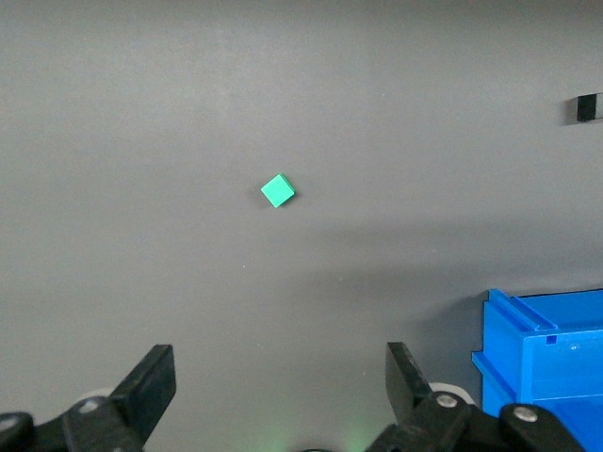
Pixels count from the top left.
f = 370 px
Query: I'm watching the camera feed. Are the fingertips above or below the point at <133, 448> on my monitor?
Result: Above.
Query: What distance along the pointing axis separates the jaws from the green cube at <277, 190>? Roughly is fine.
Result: 38 cm.
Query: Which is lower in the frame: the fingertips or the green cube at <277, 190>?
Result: The fingertips.
